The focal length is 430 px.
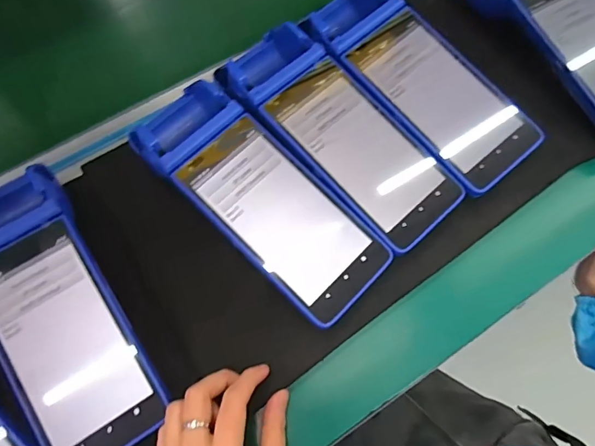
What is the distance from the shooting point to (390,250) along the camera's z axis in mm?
326

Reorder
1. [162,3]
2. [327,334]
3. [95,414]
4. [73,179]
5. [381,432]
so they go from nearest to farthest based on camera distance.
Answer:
[95,414] → [327,334] → [73,179] → [381,432] → [162,3]

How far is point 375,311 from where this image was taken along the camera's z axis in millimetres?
340

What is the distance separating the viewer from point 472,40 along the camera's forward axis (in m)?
0.433

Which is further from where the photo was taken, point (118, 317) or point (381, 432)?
point (381, 432)

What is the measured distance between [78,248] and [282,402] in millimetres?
180

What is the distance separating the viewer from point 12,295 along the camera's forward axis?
0.929ft

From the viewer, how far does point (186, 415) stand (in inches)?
10.34

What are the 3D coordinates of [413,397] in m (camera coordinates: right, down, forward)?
(0.117, 0.177, 0.443)

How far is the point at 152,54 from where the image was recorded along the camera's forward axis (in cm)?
103.9

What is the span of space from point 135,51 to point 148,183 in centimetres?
82.2

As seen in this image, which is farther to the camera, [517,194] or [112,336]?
[517,194]

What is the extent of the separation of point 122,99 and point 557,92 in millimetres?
1003

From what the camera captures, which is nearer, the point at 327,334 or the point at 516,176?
the point at 327,334

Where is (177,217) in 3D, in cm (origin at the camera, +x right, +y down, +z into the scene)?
(-10.0, -0.5, 35.4)

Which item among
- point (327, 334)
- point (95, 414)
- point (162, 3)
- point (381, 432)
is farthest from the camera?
point (162, 3)

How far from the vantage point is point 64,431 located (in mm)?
269

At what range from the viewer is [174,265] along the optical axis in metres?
0.334

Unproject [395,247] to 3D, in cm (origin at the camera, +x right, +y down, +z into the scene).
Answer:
(7.3, 1.8, 32.7)

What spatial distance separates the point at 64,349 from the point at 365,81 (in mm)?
304

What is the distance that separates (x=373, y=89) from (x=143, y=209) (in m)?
0.217

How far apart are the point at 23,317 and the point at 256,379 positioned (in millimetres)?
164

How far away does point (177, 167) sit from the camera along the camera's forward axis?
0.323 metres
